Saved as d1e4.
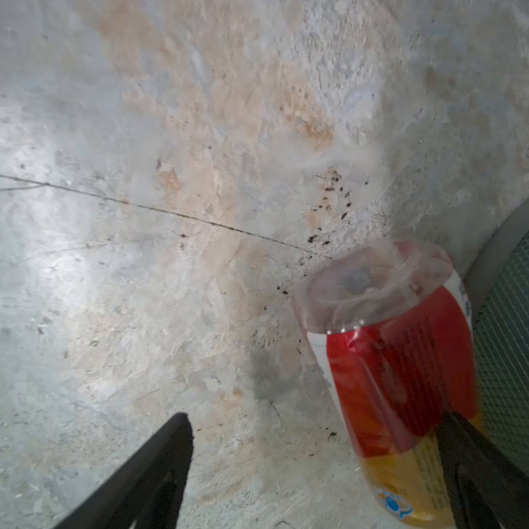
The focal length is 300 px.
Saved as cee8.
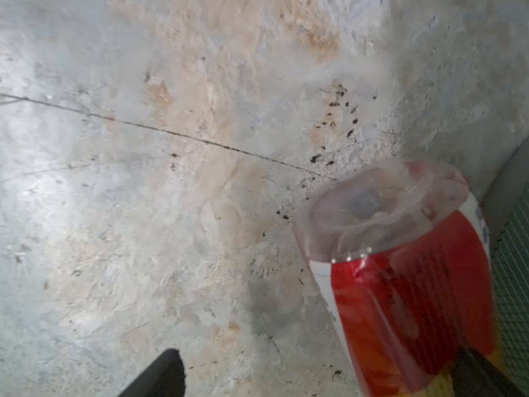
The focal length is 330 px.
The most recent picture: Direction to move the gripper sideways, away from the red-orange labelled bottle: left.
